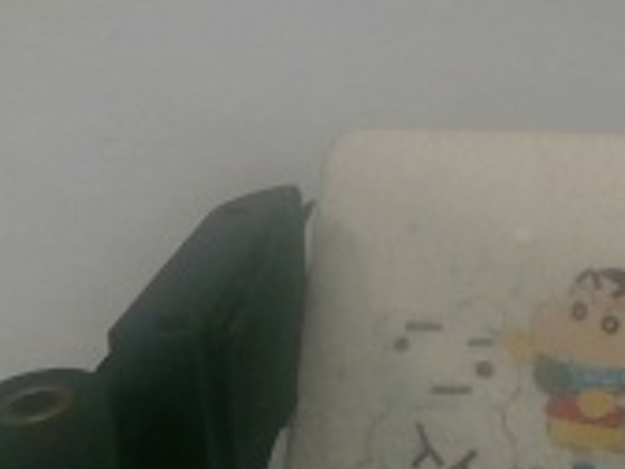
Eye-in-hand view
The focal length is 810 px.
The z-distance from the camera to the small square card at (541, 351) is 8 cm.
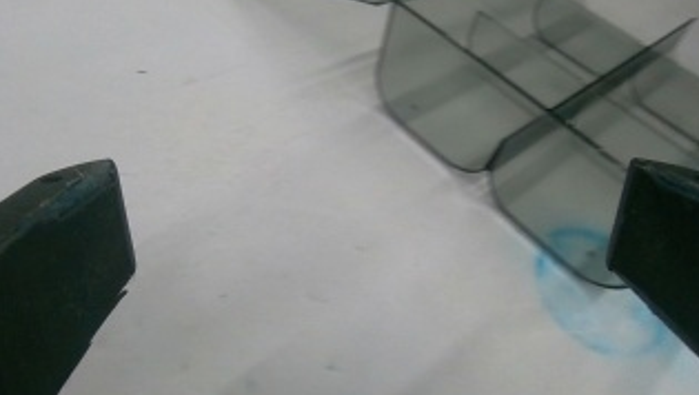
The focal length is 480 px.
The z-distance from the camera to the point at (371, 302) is 15 cm.
